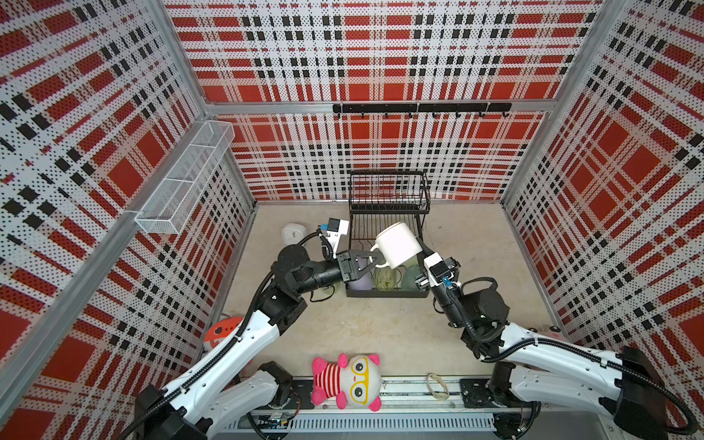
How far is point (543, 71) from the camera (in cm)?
84.5
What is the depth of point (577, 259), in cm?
86.1
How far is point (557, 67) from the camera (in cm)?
83.7
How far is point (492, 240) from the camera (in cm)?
110.8
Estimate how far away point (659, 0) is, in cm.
61.3
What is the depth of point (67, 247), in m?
0.509
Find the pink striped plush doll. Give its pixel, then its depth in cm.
(358, 382), 70.2 cm
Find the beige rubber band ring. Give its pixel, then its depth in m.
(440, 396), 0.733 m
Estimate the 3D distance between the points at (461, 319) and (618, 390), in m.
0.247
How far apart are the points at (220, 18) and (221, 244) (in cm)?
72.6
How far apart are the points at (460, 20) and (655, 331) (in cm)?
92.2
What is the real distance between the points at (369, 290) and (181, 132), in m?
0.775
